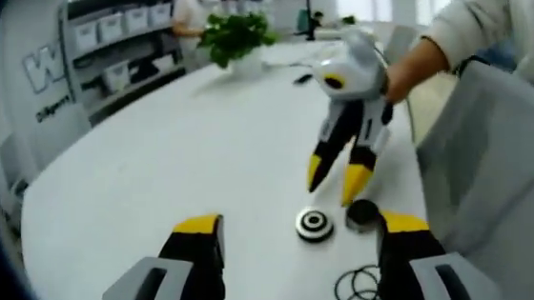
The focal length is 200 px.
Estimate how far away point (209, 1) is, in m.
1.395
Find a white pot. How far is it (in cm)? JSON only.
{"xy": [246, 68], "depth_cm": 81.8}
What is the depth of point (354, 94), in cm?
23.5
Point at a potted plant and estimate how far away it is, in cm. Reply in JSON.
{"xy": [233, 37], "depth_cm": 72.1}
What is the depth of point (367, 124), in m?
0.228
